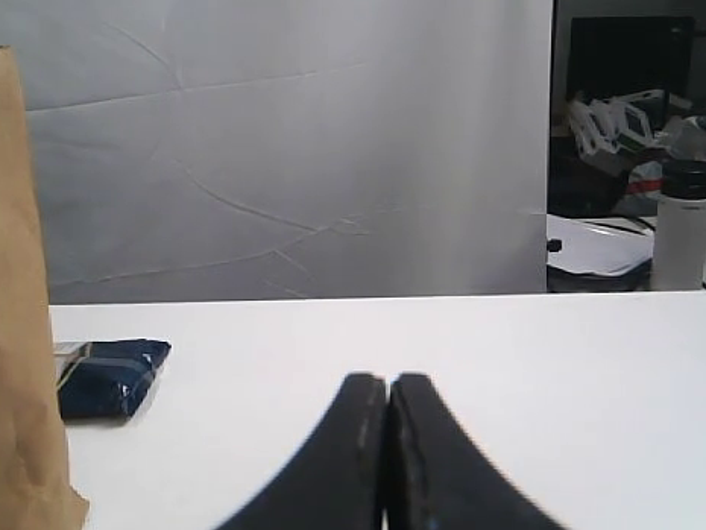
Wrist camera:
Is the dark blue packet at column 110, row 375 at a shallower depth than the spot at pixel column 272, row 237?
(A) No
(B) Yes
(B) Yes
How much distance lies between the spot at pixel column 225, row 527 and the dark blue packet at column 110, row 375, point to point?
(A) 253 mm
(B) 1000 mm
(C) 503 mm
(C) 503 mm
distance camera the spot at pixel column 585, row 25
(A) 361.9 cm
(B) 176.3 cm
(A) 361.9 cm
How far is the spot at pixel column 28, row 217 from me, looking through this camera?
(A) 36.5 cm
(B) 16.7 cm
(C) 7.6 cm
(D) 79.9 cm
(A) 36.5 cm
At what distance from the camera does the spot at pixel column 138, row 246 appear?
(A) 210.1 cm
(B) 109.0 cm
(B) 109.0 cm
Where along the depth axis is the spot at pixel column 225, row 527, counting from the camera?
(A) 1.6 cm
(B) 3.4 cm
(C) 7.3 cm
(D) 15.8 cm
(C) 7.3 cm
